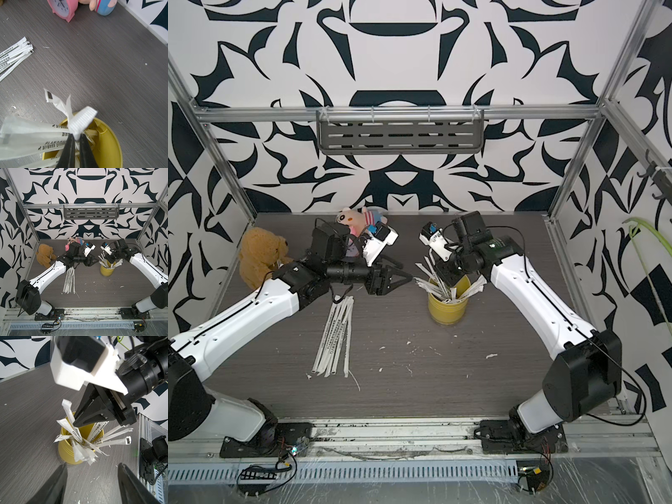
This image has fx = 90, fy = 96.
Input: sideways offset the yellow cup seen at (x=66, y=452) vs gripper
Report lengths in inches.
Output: Left 2.4 in.
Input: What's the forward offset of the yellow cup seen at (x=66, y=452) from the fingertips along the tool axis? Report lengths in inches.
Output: 4.5 in.
